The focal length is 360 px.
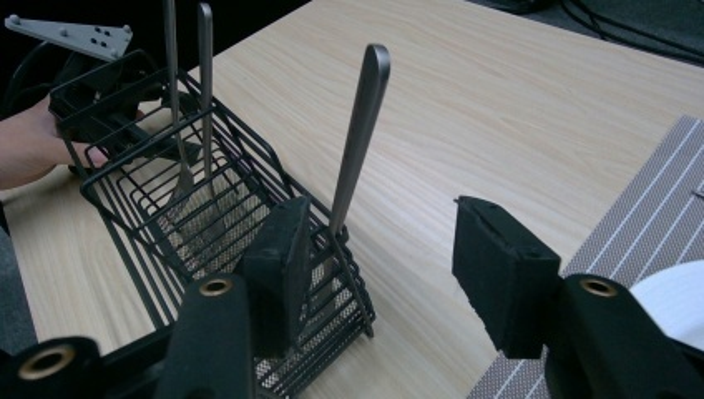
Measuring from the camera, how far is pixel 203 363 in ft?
0.166

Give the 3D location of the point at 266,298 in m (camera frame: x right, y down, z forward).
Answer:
(-0.017, 0.020, 0.072)

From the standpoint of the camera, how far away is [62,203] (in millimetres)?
378

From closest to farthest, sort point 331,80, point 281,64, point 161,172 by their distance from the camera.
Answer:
point 161,172 < point 331,80 < point 281,64

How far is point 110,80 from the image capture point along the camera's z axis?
322mm

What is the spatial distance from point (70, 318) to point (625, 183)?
18.29 inches

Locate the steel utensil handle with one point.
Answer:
(359, 125)

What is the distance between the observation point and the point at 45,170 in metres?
0.358

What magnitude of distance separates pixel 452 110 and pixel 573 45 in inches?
6.80

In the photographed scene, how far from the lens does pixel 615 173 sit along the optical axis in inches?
11.58

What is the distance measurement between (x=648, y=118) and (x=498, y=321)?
35.6cm

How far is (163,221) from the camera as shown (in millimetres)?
326

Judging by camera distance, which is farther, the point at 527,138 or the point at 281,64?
the point at 281,64

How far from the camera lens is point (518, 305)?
0.236ft

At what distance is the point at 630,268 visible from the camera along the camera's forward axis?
0.807 feet

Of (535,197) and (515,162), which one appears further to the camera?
(515,162)

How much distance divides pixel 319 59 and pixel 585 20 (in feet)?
5.004

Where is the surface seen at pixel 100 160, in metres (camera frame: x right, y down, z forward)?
(-0.229, -0.037, 0.328)
